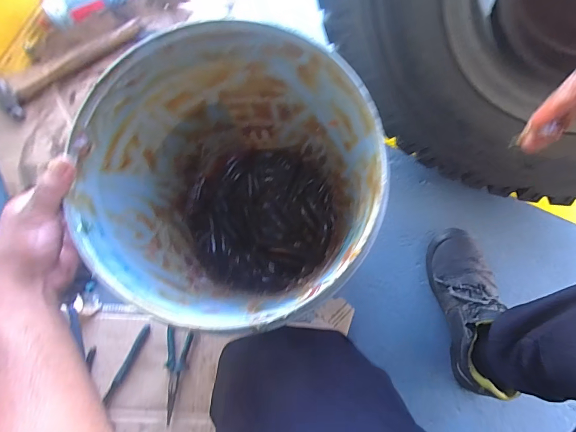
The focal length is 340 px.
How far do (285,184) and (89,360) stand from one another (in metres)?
0.497

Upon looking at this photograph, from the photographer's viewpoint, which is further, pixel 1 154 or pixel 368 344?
pixel 1 154

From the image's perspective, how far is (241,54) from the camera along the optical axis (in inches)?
15.25

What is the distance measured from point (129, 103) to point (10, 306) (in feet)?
0.749

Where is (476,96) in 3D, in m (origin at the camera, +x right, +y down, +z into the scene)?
(0.269, -0.170, 0.468)

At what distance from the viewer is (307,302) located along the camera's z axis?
0.287 m

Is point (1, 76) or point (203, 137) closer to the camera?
point (203, 137)

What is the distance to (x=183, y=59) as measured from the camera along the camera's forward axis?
0.385m

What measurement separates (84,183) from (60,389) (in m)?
0.188

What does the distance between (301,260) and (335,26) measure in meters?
0.388

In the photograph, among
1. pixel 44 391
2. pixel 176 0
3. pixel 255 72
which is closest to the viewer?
pixel 44 391

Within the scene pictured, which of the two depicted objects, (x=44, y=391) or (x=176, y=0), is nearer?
(x=44, y=391)

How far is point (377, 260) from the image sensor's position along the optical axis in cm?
64.7

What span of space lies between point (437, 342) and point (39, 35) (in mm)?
1115

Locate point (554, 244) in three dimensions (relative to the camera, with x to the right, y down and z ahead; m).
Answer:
(0.524, 0.057, 0.642)

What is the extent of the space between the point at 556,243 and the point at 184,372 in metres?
0.755

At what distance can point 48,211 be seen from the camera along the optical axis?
12.53 inches

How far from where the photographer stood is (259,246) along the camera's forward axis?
64.8cm

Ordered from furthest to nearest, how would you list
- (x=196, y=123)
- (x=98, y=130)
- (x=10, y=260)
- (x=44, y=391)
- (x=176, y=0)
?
(x=176, y=0) > (x=196, y=123) > (x=98, y=130) > (x=10, y=260) > (x=44, y=391)

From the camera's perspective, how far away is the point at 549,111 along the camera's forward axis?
27.2 centimetres

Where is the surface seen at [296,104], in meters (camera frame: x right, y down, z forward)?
(0.012, -0.154, 0.461)

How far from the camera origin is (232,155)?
63.5 cm

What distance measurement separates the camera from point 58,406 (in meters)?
0.254
